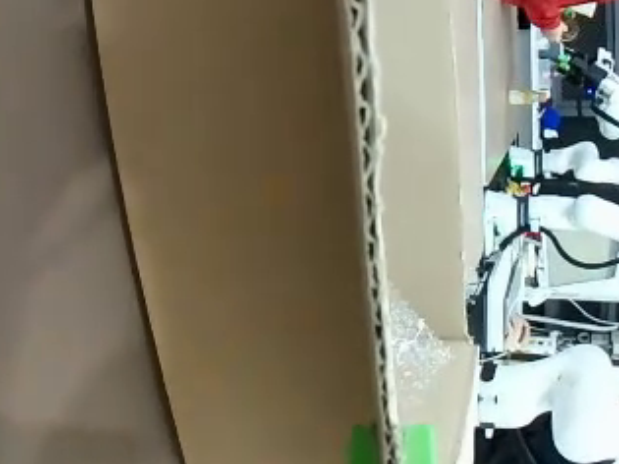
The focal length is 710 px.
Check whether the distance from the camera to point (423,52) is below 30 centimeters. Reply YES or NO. NO
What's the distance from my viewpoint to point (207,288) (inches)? 9.3
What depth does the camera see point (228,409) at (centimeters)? 25.5
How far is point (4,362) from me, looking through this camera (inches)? 8.6
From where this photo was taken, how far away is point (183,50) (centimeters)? 20.8
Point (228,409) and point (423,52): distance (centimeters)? 29.4
